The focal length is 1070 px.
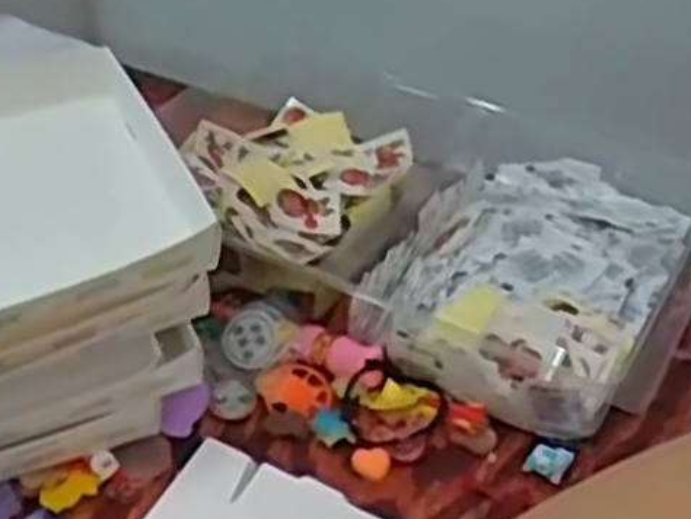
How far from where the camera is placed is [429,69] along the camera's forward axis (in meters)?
1.132

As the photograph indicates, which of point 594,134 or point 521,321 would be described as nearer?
point 521,321

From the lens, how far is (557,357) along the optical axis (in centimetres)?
52.7

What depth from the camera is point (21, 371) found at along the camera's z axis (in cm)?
43.1

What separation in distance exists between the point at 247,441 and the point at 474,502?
0.108 m

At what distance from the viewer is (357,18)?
1087 millimetres

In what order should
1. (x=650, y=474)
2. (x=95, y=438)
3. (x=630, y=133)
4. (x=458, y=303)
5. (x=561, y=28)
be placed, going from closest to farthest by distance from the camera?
(x=650, y=474) < (x=95, y=438) < (x=458, y=303) < (x=561, y=28) < (x=630, y=133)

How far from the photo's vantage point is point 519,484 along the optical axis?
0.512 meters

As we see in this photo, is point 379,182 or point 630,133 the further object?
point 630,133

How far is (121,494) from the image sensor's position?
1.618 feet

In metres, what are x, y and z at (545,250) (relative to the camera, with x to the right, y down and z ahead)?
(0.106, -0.006, 0.584)

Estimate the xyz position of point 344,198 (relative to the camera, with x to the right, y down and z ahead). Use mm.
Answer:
(-1, -35, 613)

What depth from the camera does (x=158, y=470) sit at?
50.3 cm

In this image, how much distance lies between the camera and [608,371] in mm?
523

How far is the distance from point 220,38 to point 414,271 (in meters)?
0.784

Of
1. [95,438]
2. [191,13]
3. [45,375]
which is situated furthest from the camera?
[191,13]

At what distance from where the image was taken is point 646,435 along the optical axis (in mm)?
536

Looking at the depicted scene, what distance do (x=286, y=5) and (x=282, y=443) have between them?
727 millimetres

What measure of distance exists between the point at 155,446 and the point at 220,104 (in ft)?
1.029

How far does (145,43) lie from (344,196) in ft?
2.780

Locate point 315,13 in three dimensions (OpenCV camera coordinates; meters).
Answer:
(-0.031, -0.262, 1.131)

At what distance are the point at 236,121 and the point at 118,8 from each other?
2.263ft

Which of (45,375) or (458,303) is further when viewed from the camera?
(458,303)
